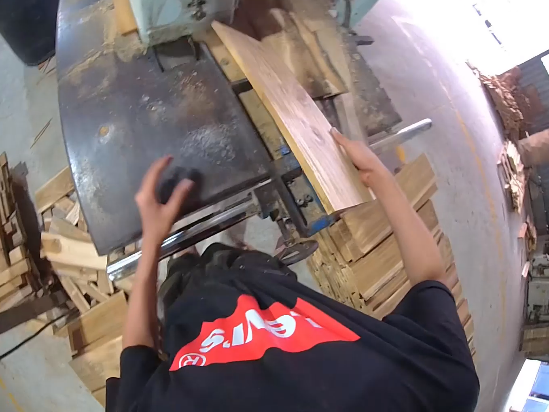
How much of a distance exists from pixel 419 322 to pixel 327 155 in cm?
30.6

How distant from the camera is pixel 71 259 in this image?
0.986m

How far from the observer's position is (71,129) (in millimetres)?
454

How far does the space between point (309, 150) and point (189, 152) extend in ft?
0.999

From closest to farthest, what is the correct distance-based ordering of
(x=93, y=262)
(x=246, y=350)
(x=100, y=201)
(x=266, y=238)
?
(x=246, y=350) → (x=100, y=201) → (x=93, y=262) → (x=266, y=238)

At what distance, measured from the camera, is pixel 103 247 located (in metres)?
0.456

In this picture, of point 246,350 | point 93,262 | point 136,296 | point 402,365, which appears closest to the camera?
point 402,365

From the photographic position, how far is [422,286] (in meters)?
0.335

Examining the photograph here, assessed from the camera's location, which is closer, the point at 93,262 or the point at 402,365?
the point at 402,365

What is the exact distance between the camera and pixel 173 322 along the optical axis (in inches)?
14.23

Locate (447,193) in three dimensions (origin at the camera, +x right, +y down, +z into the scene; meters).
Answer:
(1.699, -0.123, 2.003)

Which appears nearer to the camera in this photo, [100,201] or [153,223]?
[153,223]

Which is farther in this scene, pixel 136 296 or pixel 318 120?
pixel 318 120

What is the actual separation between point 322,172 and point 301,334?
230mm

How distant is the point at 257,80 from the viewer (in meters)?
0.405

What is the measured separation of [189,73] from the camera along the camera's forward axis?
564 millimetres

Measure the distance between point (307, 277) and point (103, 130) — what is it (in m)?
1.254

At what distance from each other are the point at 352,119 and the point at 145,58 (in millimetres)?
618

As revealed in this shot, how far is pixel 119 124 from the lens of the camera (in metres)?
0.497

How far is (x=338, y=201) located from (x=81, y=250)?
4.365 ft

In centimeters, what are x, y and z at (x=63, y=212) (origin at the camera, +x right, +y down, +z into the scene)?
(-121.5, 3.4, 105.7)

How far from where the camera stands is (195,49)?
1.920 ft

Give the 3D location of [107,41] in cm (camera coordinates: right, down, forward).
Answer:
(-48.1, -49.3, 48.9)
